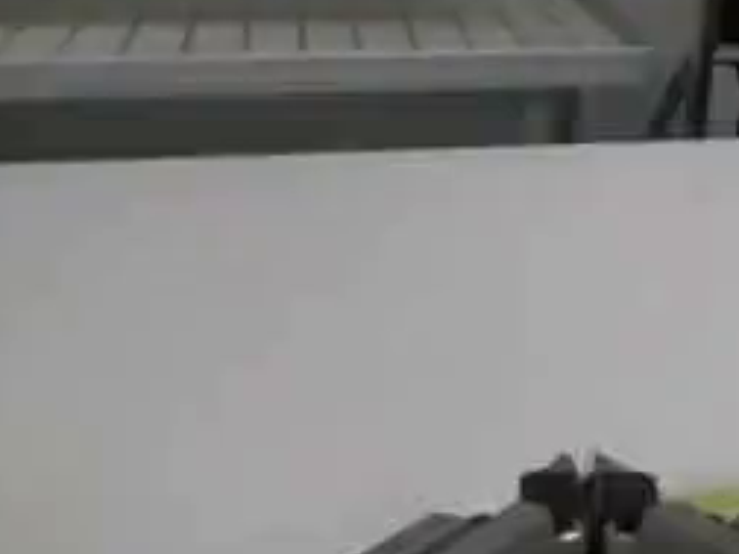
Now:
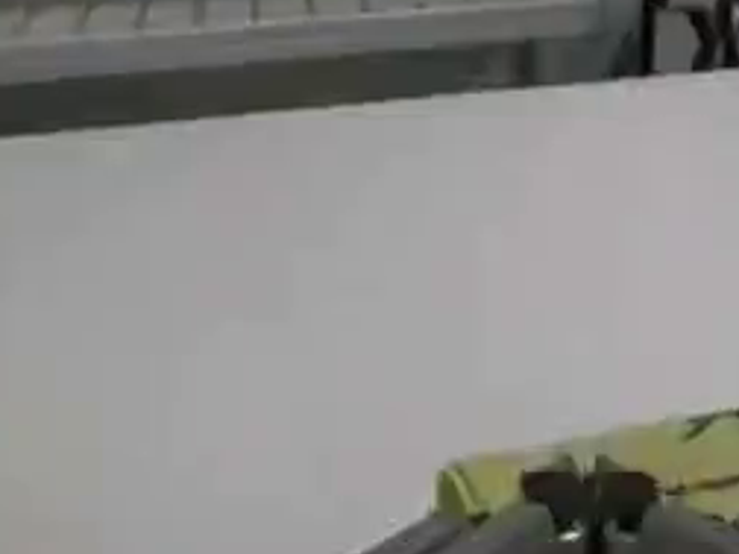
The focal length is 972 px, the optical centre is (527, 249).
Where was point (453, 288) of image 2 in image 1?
[512, 363]
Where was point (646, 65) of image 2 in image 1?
[694, 120]
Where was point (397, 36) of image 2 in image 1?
[443, 75]
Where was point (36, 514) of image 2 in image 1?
out of view
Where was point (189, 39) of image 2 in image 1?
[233, 65]
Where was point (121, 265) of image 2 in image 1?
[158, 311]
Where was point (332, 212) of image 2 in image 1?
[383, 267]
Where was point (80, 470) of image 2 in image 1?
[103, 551]
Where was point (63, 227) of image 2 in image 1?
[98, 264]
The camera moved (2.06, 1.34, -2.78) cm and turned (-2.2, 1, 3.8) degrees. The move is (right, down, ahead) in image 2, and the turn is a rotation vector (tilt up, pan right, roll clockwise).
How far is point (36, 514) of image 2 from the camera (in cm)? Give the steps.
Same point in image 1: out of view, so can't triangulate
Estimated depth ≈ 27.6 cm
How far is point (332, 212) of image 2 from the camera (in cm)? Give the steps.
Same point in image 1: (383, 267)
Lens distortion: small
With the camera's turn undone = (383, 267) rotated by (2.2, -1, -3.8) degrees = (366, 240)
Disparity in x = 366 - 332 = 34 px
Pixels from centre = 366 - 527 = -161 px
Depth = (focal length × move right - pixels from centre × move ahead) / disparity = (972 × 2.06 - (-161) × (-2.78)) / 34 = (2002.32 - 447.58) / 34 = 1554.74 / 34 = 45.7 cm
